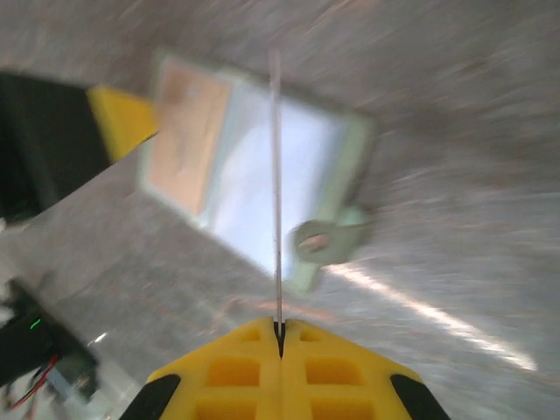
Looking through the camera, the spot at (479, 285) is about 150 millimeters away.
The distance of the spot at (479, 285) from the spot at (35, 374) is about 533 millimeters.
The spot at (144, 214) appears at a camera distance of 273 millimeters.
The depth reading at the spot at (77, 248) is 348 millimeters.
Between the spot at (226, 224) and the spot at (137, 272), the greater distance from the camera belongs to the spot at (137, 272).
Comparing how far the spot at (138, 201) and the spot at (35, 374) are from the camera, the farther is the spot at (35, 374).
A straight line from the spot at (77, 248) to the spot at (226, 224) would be 223 millimeters long.
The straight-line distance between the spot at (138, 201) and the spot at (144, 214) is 12 millimeters.
